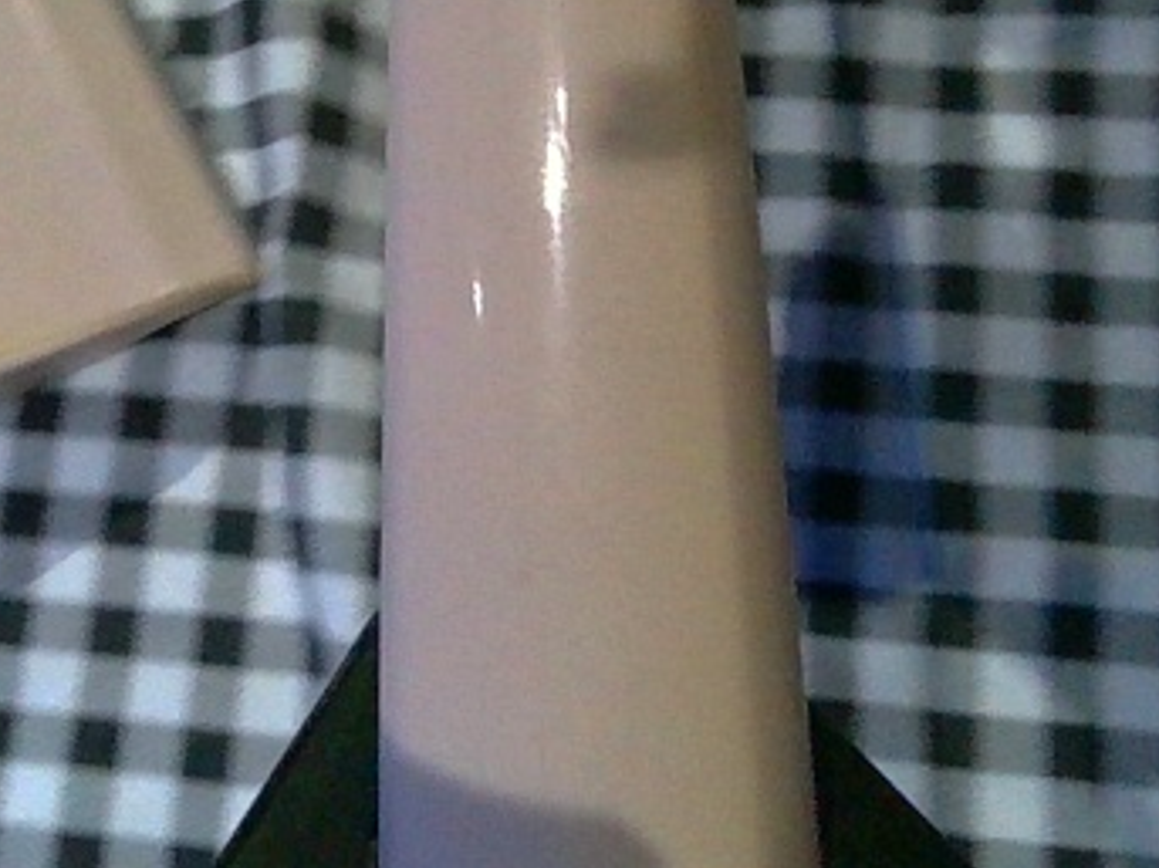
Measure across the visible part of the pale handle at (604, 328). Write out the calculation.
Actual span ≈ 2.3 cm
Edge pixels: (385, 340), (766, 320)
Span in pixels = sqrt((766 - 385)^2 + (340 - 320)^2) = 382 px
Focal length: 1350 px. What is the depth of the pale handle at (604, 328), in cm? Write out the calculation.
Distance = focal length * actual span / span in pixels = 1350 * 2.3 / 382 = 8.1 cm
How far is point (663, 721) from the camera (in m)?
0.071
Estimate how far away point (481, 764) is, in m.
0.071
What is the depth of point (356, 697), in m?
0.089
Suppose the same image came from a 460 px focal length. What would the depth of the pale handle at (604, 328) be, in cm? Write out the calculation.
Distance = focal length * actual span / span in pixels = 460 * 2.3 / 382 = 2.8 cm
